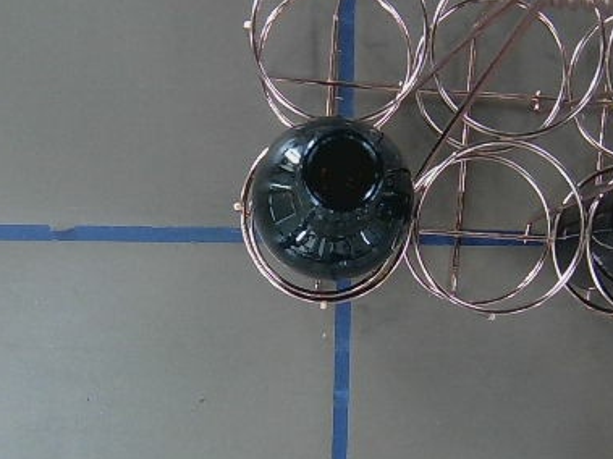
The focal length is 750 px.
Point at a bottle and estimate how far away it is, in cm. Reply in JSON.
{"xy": [332, 189], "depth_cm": 23.0}
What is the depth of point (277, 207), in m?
0.316
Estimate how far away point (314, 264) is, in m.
0.324
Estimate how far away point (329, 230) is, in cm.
30.9
